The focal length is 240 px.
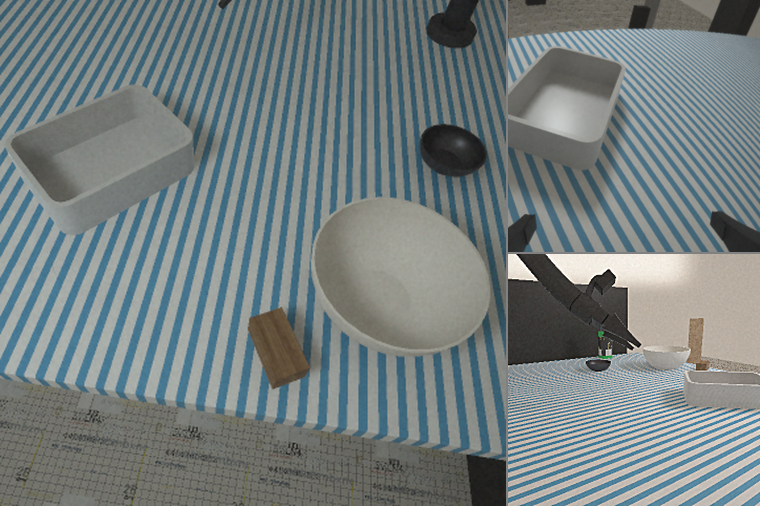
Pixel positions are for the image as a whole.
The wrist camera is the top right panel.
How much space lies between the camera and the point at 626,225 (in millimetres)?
271

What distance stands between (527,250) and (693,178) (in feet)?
0.808

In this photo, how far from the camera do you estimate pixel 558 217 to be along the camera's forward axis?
25.4 centimetres

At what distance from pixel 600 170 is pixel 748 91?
19.37 inches

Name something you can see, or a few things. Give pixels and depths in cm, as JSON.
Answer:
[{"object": "bin", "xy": [561, 104], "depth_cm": 38.1}]

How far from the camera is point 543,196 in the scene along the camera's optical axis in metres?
0.267

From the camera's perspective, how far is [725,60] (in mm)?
725

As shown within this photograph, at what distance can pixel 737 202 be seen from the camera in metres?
0.339

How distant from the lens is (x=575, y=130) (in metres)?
0.350

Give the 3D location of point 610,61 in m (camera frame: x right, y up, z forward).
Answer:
(-0.039, 0.113, 0.413)

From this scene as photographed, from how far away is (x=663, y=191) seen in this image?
0.320m

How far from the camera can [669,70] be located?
56.4cm

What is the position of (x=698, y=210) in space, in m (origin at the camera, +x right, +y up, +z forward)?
(0.090, -0.113, 0.313)
